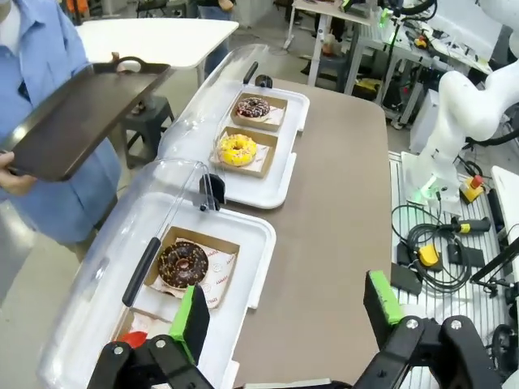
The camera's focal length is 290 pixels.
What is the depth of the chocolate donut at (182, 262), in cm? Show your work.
Actual span ≈ 9.2 cm
Opposite edges: (160, 276), (205, 253)
Span in pixels = √((205 - 160)² + (276 - 253)²) = 51 px
Depth = focal length · actual span / span in pixels = 290 · 9.2 / 51 = 52.3 cm
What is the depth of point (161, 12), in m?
3.391
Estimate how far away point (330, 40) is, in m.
2.311
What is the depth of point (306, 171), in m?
0.710
